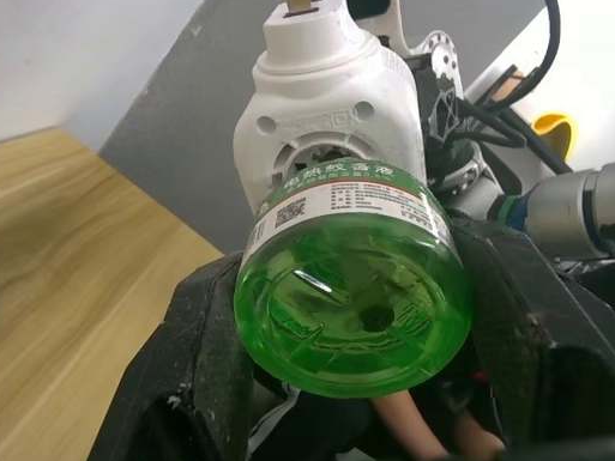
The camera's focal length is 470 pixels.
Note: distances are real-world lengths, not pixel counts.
point x=46, y=158 → point x=267, y=329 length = 477 millimetres
camera range to the heater at x=327, y=111 = 117 millimetres
Distance (point x=303, y=34, the heater at x=327, y=111) = 19 millimetres
point x=48, y=443 depth (from camera) = 284 millimetres
distance from point x=414, y=198 to point x=526, y=290 = 28 millimetres
